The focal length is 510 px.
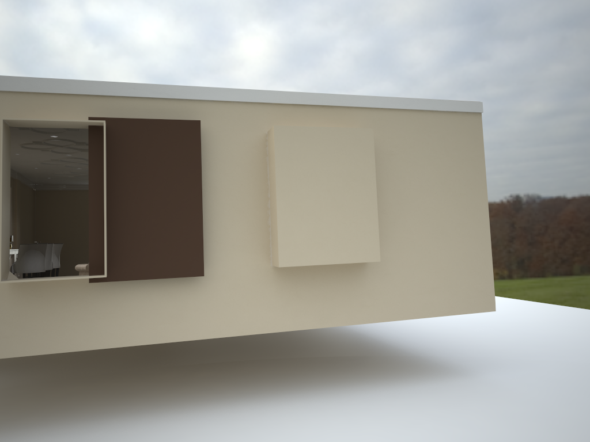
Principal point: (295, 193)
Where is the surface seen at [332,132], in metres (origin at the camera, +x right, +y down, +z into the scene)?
(0.38, -0.61, 5.09)

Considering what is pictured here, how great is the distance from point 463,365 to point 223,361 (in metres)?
3.13

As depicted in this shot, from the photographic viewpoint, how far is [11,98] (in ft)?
14.8

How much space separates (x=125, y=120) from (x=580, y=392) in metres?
5.12

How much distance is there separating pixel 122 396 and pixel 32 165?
546cm

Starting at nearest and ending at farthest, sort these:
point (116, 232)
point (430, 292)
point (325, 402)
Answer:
point (116, 232) → point (325, 402) → point (430, 292)

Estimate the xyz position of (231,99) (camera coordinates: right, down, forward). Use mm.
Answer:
(-629, -942, 5086)

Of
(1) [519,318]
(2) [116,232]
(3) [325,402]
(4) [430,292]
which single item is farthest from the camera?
(1) [519,318]

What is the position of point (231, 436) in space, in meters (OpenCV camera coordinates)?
(-0.53, 2.03, 4.26)

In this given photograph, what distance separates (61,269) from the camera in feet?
40.0

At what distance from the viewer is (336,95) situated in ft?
17.8

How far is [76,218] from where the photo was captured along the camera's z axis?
40.7 feet

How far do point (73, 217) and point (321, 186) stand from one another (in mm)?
9308

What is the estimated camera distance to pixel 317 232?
4938 millimetres

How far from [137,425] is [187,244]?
169cm

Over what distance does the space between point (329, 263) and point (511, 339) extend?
13.8ft

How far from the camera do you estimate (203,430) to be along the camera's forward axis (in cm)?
442

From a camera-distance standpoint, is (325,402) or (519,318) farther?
(519,318)

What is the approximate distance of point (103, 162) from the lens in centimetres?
443

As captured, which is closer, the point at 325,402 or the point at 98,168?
the point at 98,168

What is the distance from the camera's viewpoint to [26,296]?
14.4ft

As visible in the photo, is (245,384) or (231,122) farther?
(245,384)

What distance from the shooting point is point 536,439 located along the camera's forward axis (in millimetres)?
3945
